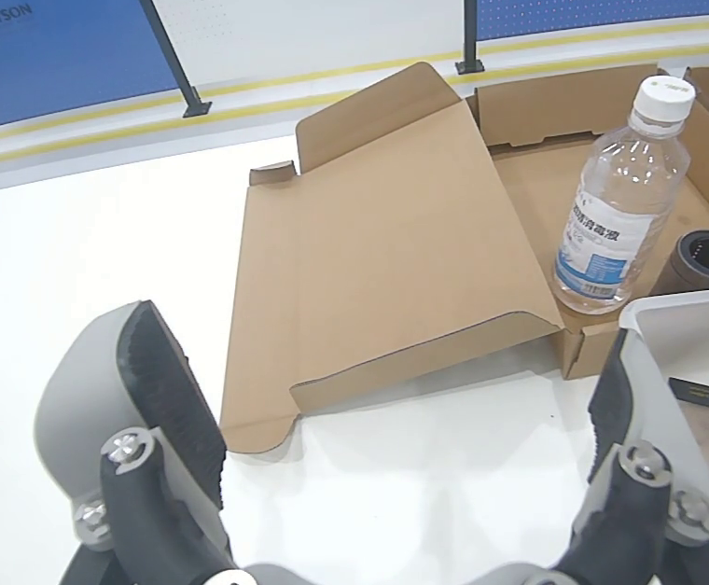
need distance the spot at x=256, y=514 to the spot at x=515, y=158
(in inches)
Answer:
17.4 in
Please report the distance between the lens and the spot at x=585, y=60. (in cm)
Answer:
217.1 cm
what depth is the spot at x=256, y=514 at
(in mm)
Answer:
315 mm
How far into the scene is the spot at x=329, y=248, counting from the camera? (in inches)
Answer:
17.3 in
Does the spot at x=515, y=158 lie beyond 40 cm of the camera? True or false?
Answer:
true
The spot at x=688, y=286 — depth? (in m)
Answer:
0.299 m
